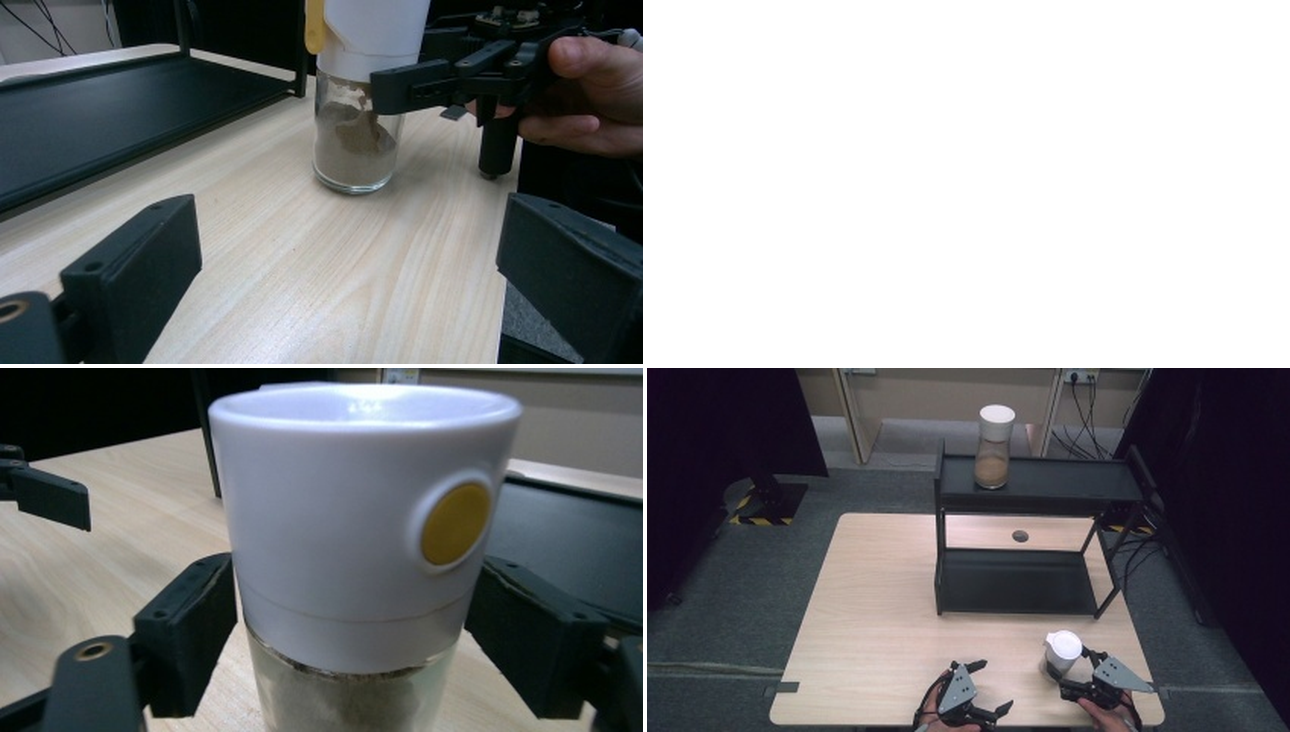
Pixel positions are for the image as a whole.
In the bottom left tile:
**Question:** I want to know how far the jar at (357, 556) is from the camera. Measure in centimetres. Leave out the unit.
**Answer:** 5.4

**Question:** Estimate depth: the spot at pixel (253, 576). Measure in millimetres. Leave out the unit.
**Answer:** 66

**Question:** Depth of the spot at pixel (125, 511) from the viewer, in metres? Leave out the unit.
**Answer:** 0.355

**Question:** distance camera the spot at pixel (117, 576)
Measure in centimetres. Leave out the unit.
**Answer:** 25.5

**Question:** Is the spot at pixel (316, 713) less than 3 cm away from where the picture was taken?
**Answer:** no

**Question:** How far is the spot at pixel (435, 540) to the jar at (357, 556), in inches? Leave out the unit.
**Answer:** 0.5

